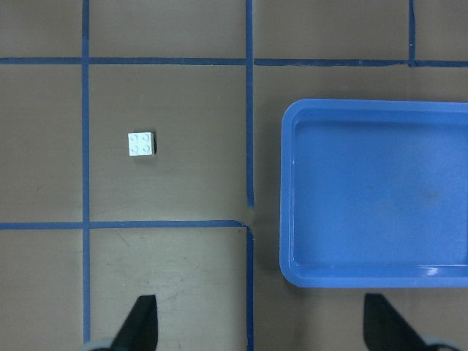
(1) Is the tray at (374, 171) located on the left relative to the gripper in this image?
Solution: no
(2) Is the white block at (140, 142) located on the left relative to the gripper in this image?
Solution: yes
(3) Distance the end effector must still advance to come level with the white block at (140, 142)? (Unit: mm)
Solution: 335
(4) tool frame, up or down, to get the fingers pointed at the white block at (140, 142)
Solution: up
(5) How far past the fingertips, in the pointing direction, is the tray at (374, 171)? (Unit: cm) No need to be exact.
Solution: 35
